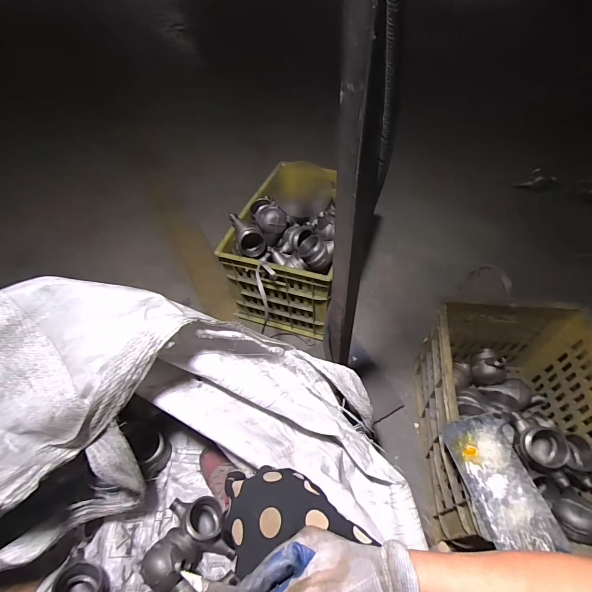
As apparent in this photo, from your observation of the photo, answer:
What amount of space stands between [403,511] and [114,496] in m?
0.615

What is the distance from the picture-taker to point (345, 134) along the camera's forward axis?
0.419 meters

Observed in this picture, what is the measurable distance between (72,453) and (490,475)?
750 millimetres

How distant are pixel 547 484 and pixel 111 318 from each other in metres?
0.972

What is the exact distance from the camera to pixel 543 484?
0.753 meters

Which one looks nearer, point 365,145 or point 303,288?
point 365,145

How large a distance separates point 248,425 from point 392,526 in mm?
330

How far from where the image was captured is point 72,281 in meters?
0.621

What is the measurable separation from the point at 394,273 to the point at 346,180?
0.985 metres

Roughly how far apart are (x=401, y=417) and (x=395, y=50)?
89.2 centimetres

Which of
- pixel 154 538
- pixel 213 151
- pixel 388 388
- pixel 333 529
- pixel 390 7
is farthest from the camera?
pixel 213 151

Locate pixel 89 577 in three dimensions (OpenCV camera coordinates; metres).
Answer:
(-0.398, 0.545, 0.662)

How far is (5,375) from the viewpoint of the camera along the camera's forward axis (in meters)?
0.587

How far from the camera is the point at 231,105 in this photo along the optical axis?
2.264 m

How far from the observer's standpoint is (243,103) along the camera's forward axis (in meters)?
2.299

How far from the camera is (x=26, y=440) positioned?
23.91 inches

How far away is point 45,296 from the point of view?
0.603 metres

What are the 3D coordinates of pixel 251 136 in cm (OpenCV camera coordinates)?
(-26.1, -92.8, 208.3)

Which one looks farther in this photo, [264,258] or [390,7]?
[264,258]

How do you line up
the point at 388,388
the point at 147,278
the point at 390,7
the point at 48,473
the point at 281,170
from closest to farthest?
the point at 390,7
the point at 48,473
the point at 388,388
the point at 281,170
the point at 147,278

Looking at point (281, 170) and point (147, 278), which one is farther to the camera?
point (147, 278)

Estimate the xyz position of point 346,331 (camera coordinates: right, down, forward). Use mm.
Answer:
(109, 76, 740)

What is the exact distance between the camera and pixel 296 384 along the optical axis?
75.7 centimetres
